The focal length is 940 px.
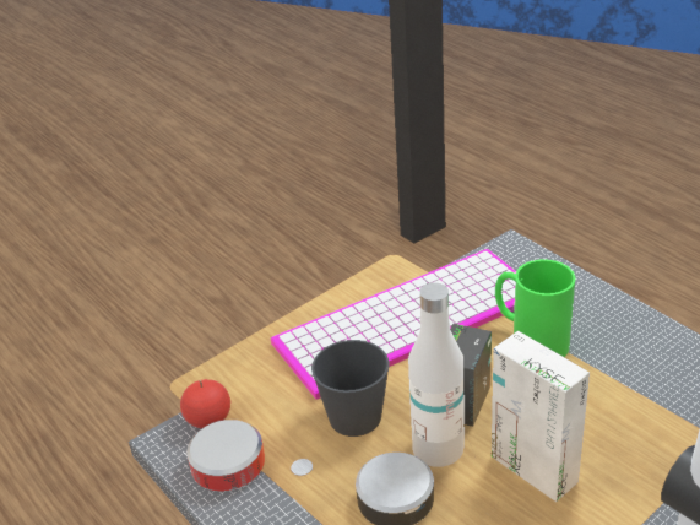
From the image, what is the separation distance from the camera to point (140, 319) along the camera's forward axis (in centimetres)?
244.9

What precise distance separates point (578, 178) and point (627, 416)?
6.009 feet

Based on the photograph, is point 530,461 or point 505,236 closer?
point 530,461

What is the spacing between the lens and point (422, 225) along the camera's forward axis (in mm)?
2615

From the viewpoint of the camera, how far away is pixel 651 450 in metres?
1.07

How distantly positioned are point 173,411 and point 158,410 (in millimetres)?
35

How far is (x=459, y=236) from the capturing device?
265.0 centimetres

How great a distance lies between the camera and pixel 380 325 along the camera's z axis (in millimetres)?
1264

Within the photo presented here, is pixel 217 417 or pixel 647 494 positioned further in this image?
pixel 217 417

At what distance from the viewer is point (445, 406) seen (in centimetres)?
102.3

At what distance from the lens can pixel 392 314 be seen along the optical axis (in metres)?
1.28

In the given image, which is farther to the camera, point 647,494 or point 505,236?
point 505,236

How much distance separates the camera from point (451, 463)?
1.08 m

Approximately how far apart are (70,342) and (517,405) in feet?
5.40

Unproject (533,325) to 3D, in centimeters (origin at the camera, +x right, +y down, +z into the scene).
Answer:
(23.0, 7.9, 117.1)

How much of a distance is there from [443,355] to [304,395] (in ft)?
0.86

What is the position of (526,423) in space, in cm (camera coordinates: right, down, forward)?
(18.9, 17.3, 100.0)
